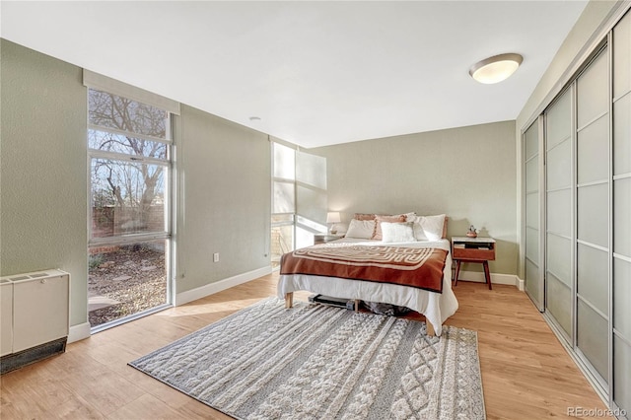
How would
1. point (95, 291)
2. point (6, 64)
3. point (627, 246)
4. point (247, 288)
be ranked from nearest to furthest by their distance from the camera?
point (627, 246) → point (6, 64) → point (95, 291) → point (247, 288)

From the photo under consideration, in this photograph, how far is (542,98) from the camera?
2637mm

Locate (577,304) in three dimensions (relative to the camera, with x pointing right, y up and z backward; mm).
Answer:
(1877, -675, -2027)

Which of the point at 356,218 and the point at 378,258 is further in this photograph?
the point at 356,218

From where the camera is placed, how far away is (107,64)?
7.57 ft

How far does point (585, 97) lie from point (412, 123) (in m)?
2.21

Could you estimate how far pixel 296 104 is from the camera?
127 inches

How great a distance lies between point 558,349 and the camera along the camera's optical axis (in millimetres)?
2188

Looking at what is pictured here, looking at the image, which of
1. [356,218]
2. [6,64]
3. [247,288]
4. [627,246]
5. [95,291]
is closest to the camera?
[627,246]

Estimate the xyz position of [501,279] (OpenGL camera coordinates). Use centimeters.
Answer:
(265, -99, -403)

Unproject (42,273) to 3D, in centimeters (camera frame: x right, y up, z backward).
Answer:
(-213, -50, -221)

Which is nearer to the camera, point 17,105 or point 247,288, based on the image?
point 17,105

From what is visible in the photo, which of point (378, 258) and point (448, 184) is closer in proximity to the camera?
point (378, 258)

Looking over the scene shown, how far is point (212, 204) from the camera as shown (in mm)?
3742

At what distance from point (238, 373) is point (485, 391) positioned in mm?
1569

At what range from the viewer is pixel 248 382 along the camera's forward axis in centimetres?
181

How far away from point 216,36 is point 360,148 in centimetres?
343

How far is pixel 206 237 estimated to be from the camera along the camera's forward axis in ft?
12.0

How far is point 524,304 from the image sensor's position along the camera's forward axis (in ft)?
10.5

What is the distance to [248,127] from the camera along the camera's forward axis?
14.0ft

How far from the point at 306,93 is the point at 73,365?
2993mm

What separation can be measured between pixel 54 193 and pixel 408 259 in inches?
123

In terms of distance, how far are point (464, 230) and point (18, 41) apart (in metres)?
5.17
